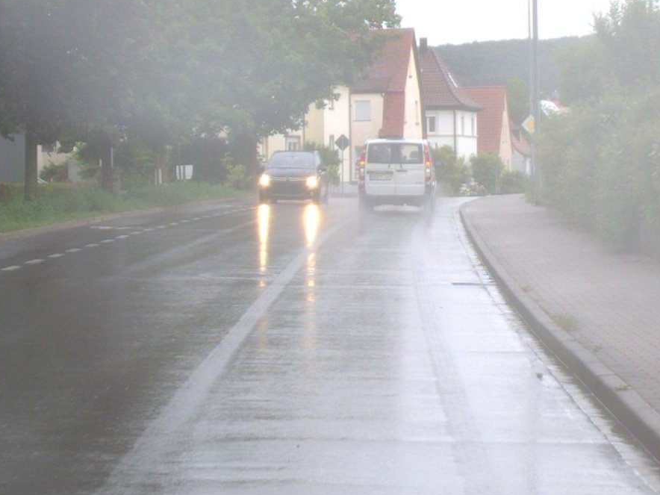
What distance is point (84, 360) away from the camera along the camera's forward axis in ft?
172

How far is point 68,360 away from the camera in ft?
173

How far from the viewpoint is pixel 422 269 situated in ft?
205

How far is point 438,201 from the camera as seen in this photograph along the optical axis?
62339mm

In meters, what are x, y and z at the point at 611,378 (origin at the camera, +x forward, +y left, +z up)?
(16.45, -1.81, -0.83)

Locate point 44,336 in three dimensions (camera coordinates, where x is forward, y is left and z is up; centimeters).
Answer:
(5239, 584, -181)

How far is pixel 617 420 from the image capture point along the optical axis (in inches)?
585

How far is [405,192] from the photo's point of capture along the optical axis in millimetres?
62353

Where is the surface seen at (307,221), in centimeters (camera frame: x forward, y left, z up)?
(7704, 68, 78)

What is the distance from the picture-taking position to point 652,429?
13.9 m

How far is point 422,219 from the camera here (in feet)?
205

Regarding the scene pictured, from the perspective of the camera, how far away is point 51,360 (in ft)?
173
